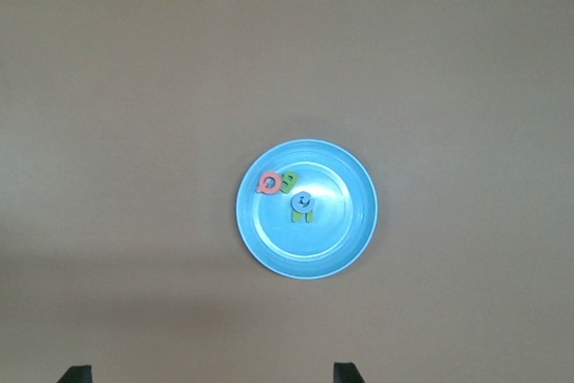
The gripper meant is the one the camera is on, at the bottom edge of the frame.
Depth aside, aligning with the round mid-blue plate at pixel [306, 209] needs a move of 11 centimeters to the right and 3 centimeters up.
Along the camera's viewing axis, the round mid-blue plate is 59 centimeters out.
